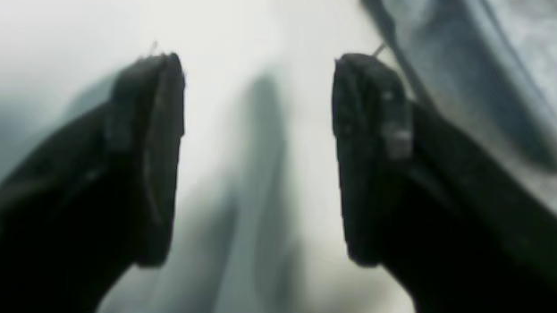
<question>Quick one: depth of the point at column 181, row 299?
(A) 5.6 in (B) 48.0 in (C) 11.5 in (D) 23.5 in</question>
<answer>A</answer>
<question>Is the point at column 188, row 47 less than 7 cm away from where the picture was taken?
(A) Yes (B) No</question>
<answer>B</answer>
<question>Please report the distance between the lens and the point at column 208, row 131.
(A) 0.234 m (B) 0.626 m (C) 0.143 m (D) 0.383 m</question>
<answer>C</answer>
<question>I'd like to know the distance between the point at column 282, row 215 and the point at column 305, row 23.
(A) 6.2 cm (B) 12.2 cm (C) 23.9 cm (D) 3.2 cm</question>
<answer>A</answer>
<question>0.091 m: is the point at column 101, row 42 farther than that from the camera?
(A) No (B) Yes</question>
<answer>B</answer>
